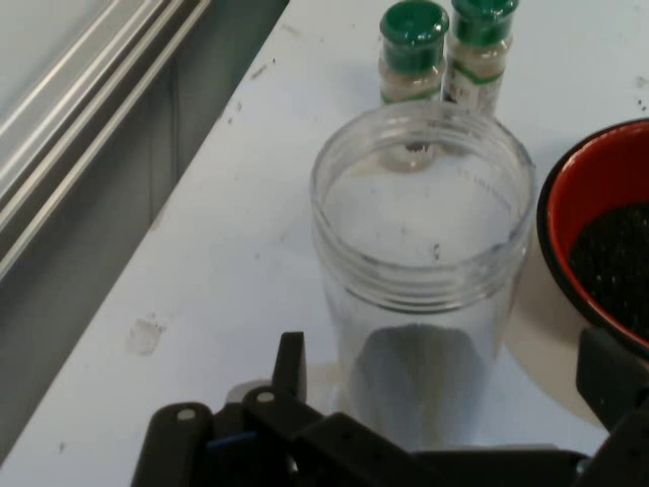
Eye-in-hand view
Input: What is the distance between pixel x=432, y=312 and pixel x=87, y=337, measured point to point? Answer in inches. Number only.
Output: 10.2
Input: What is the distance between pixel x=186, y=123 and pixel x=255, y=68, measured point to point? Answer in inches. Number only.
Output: 13.0
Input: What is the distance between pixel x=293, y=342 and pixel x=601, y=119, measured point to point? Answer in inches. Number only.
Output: 13.1
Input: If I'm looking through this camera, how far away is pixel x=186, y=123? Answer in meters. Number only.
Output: 0.792
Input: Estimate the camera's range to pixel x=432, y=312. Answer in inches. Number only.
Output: 6.5
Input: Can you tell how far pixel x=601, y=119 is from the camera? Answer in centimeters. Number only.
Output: 41.8
